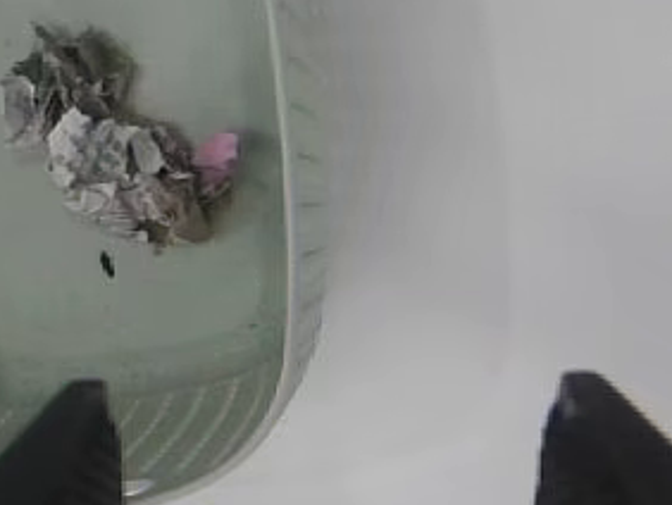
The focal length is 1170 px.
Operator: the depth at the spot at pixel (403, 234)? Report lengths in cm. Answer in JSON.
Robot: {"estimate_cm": 34.0}
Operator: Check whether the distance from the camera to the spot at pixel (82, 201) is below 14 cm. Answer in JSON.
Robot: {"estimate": false}
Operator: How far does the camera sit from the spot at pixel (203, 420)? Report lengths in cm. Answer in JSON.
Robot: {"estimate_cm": 30.9}
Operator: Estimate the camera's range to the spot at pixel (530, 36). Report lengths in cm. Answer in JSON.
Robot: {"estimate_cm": 33.1}
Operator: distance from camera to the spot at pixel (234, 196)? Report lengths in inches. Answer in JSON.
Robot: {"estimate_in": 13.6}
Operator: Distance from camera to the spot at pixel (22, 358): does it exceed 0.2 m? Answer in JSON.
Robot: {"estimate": true}
